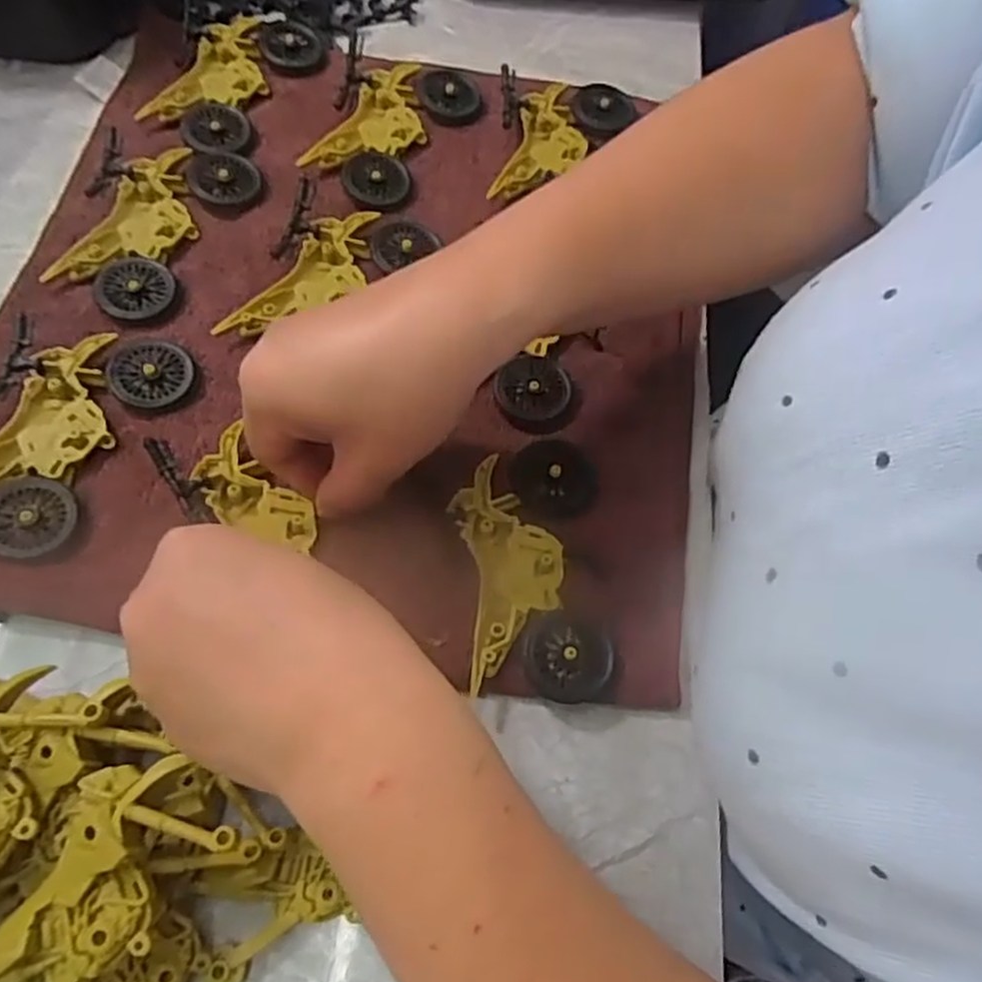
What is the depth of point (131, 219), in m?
0.370
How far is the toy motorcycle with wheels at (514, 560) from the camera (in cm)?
31.4
